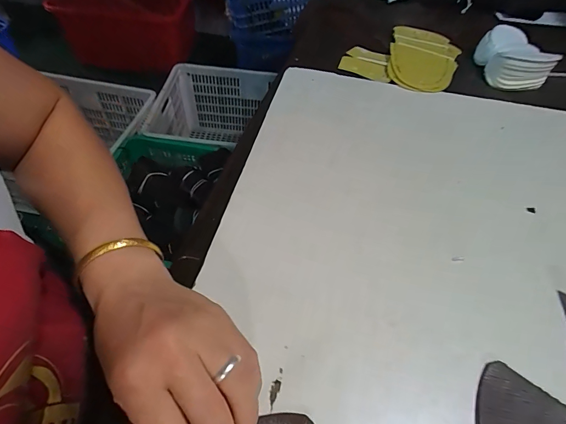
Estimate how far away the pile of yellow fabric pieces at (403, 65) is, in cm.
53.8
